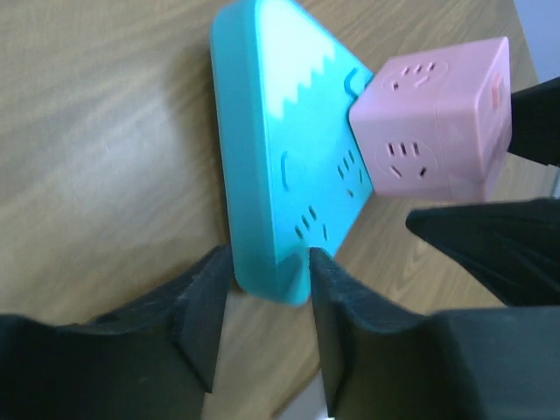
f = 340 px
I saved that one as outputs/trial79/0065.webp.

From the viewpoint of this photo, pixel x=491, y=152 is 0.155 m away.
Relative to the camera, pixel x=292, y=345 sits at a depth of 0.192 m.
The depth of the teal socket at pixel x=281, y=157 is 0.142 m.
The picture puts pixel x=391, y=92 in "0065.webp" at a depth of 0.163 m.
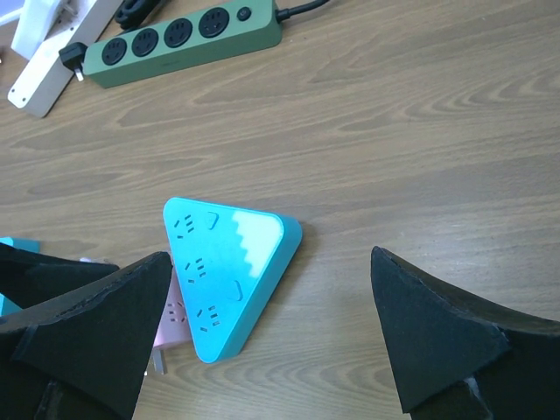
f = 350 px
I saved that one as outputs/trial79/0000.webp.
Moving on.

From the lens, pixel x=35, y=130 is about 0.469 m away.
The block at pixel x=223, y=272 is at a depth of 0.281 m.
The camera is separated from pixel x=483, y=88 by 0.284 m.
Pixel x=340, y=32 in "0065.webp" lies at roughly 0.234 m from the camera.
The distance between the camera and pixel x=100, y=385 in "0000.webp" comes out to 0.093 m.
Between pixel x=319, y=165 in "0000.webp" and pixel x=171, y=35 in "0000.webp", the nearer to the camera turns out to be pixel x=319, y=165 in "0000.webp".
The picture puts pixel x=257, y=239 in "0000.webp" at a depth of 0.269 m.
